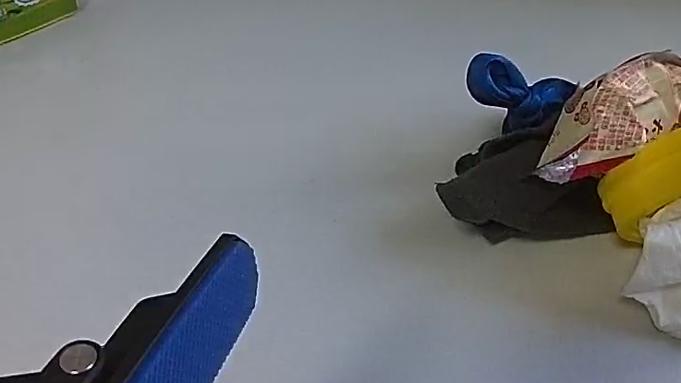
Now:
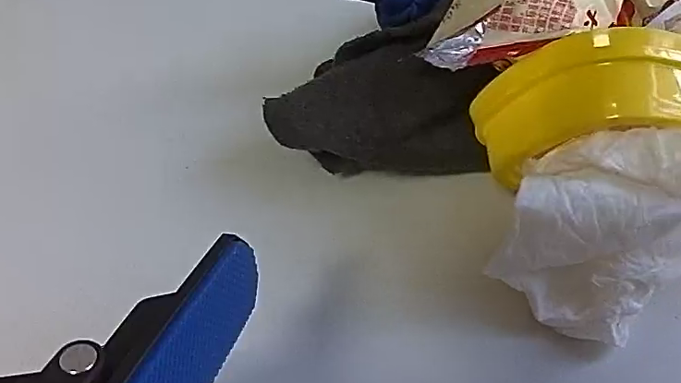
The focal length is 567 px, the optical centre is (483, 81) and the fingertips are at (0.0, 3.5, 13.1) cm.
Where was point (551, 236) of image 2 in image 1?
[669, 261]
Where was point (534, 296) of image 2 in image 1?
[656, 308]
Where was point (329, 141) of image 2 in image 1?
[496, 213]
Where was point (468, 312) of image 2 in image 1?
[593, 334]
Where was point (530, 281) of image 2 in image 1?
[653, 297]
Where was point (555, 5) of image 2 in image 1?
[628, 126]
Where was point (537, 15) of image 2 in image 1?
[615, 136]
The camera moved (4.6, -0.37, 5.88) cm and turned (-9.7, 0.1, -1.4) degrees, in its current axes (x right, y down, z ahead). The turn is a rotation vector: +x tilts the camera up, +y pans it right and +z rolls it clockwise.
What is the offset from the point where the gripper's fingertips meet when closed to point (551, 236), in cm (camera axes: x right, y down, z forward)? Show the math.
Same point in image 1: (669, 261)
Lens distortion: too large to triangulate
Estimated depth ≈ 12.9 cm
Right of the camera = (x - centre x) × depth / focal length = (551 - 483) × 12.9 / 567 = 1.5 cm
Down from the camera = (y - centre y) × depth / focal length = (236 - 81) × 12.9 / 567 = 3.5 cm
From the fingertips = (right, down, depth) - fingertips = (1.5, 3.5, 12.9) - (0.0, 3.5, 13.1) = (1.5, 0.0, -0.2) cm
Between the fingers? yes
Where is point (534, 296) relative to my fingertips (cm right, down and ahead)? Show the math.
Same point in image 1: (656, 308)
Lens distortion: too large to triangulate
Estimated depth ≈ 14.1 cm
Right of the camera ≈ 1.3 cm
Down from the camera ≈ 5.6 cm
From the fingertips = (right, down, depth) - fingertips = (1.3, 5.6, 14.1) - (0.0, 3.5, 13.1) = (1.3, 2.1, 1.0) cm
Between the fingers? no
